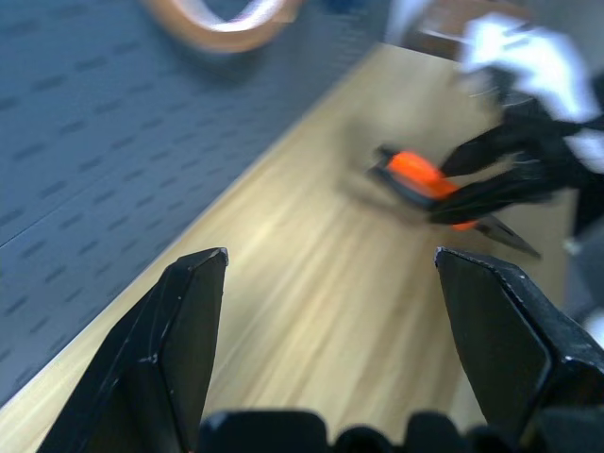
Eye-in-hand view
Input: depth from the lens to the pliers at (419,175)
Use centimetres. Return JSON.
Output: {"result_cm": 31.9}
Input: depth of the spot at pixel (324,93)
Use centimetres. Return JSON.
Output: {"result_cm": 46.5}
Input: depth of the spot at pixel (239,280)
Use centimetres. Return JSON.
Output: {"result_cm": 29.6}
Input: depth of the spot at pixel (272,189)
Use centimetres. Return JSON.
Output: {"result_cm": 36.3}
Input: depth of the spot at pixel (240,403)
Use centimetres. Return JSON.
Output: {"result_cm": 23.8}
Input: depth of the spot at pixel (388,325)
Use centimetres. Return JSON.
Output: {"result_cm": 27.3}
